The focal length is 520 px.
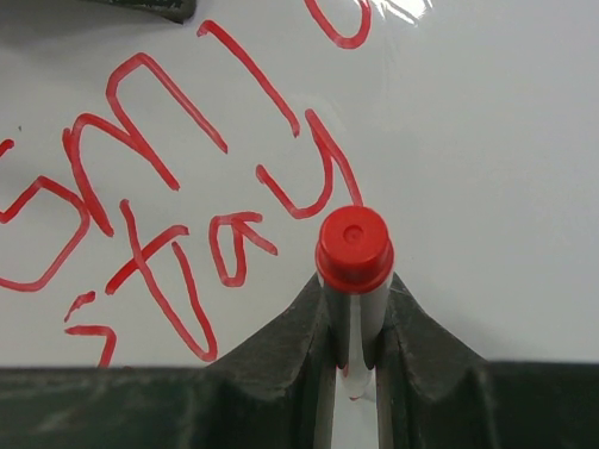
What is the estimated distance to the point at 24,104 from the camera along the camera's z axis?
0.596 feet

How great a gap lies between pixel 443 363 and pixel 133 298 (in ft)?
0.433

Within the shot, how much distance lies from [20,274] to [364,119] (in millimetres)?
128

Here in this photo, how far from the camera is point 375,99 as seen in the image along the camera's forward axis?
0.544 feet

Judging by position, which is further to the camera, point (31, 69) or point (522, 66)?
point (31, 69)

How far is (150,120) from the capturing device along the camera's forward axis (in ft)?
0.579

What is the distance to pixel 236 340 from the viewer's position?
0.595 feet

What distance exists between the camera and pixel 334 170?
17.0 cm

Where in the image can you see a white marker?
(354,245)

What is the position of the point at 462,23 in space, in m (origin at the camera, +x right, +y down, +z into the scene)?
(0.052, -0.065, 0.159)

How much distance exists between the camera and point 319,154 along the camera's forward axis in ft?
0.558

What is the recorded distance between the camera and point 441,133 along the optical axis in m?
0.164

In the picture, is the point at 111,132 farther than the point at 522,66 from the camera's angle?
Yes

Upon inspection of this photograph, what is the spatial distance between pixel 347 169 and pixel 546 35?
3.04 inches

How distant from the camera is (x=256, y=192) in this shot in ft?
0.572

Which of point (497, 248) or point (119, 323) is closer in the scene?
point (497, 248)

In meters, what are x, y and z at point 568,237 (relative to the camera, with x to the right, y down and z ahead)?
(0.089, 0.004, 0.161)

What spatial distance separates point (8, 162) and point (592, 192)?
19.4cm
